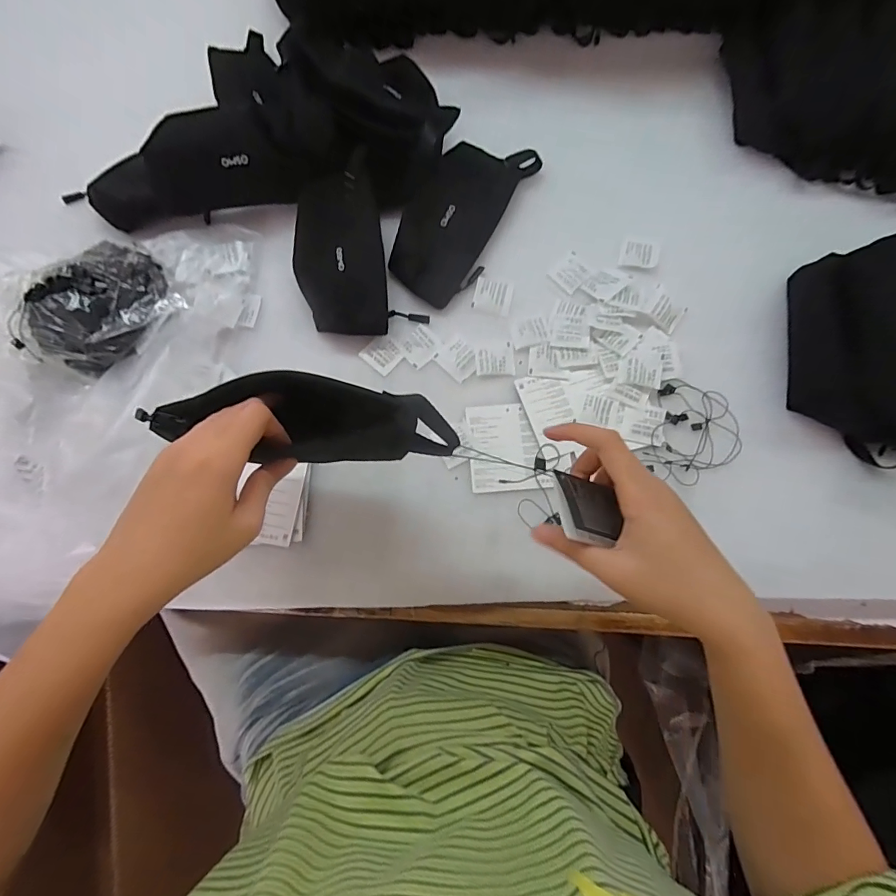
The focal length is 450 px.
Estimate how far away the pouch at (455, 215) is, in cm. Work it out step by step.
Endpoints: (530, 149), (429, 305)
Real span ≈ 20.6 cm
Apparent span = √((530 − 429)² + (305 − 149)²) = 186 px
Depth = focal length × real span ÷ apparent span = 450 × 20.6 ÷ 186 = 49.8 cm
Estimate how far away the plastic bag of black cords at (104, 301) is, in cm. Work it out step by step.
Endpoints: (16, 348), (152, 256)
Real span ≈ 17.0 cm
Apparent span = √((152 − 16)² + (348 − 256)²) = 164 px
Depth = focal length × real span ÷ apparent span = 450 × 17.0 ÷ 164 = 46.6 cm
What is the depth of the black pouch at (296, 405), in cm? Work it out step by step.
Endpoints: (136, 416), (443, 416)
Real span ≈ 22.0 cm
Apparent span = 443 − 136 = 307 px
Depth = focal length × real span ÷ apparent span = 450 × 22.0 ÷ 307 = 32.2 cm
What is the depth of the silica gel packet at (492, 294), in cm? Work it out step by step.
Endpoints: (473, 291), (511, 301)
Real span ≈ 4.3 cm
Apparent span = √((511 − 473)² + (301 − 291)²) = 39 px
Depth = focal length × real span ÷ apparent span = 450 × 4.3 ÷ 39 = 49.6 cm
